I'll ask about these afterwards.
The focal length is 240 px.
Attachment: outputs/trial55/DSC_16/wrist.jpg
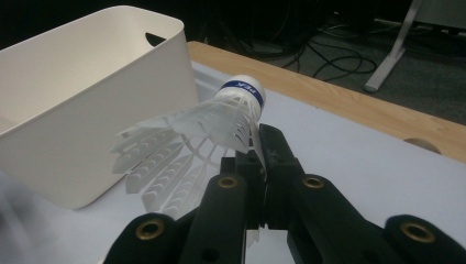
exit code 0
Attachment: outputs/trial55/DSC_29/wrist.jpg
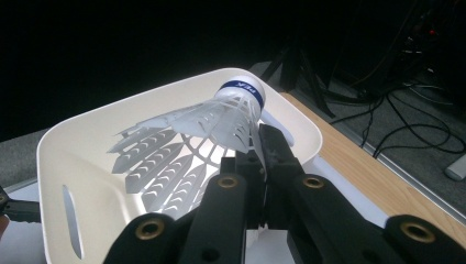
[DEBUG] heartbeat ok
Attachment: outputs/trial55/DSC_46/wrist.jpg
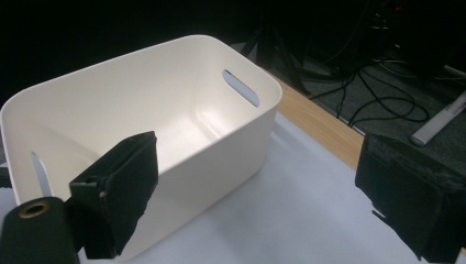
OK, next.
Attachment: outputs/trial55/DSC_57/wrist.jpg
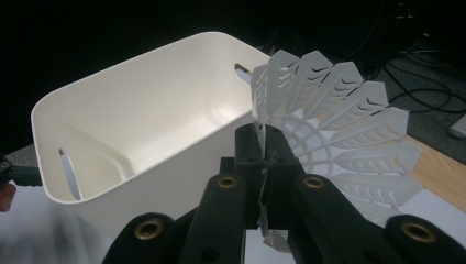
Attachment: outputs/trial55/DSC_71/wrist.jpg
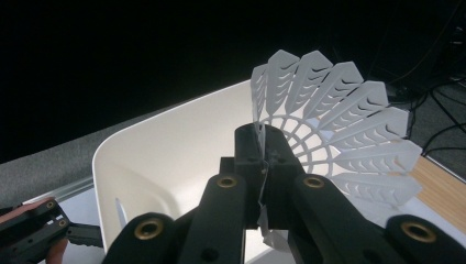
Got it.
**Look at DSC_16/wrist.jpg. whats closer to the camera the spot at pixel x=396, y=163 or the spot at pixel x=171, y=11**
spot at pixel x=396, y=163

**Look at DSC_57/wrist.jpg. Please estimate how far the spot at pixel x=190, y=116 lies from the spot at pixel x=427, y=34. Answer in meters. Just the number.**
2.01

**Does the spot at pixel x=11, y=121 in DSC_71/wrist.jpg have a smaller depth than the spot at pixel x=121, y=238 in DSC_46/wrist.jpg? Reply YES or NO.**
NO

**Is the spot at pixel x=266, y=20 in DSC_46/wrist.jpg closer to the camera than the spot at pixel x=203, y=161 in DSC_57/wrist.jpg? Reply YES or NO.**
NO

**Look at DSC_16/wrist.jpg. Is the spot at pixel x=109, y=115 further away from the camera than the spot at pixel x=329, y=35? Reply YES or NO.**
NO

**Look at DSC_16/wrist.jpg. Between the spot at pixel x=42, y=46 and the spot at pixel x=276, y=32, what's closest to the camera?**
spot at pixel x=42, y=46

